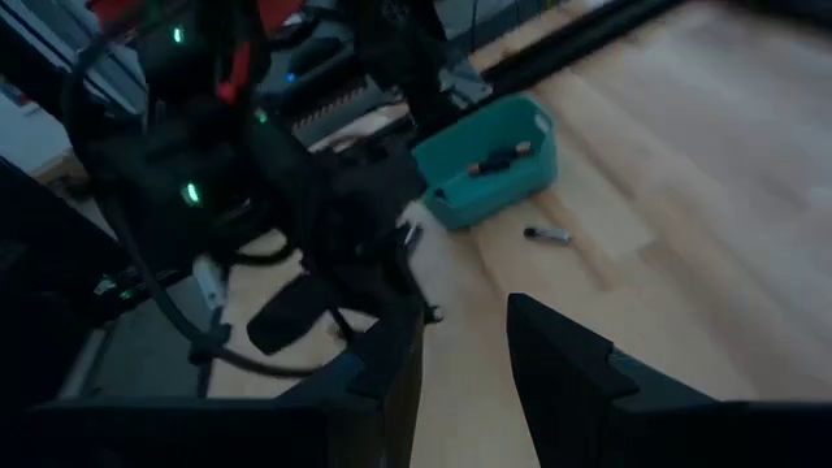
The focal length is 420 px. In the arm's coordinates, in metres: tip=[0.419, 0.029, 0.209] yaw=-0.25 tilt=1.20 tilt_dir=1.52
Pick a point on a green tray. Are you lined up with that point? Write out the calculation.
Green tray: pixel (482, 198)
Spot straight below the gripper: below the picture
Error right in the picture ≈ -0.033 m
Error up in the picture ≈ 0.261 m
Picture right, in the arm's axes = (cos(yaw), sin(yaw)) = (cos(-0.25), sin(-0.25)) = (0.969, -0.247)
Picture up, in the arm's axes = (-sin(yaw), cos(yaw)) = (0.247, 0.969)
Move = error right · picture right + error up · picture up = -0.033 · (0.969, -0.247) + 0.261 · (0.247, 0.969) = (0.032, 0.261) m
Goal = tip + move = (0.419, 0.029) + (0.032, 0.261) = (0.451, 0.290) m
Distance to move = √(0.032² + 0.261²) = 0.263 m
Lined up (within 0.02 m)? 0.263 ≥ 0.02, so no
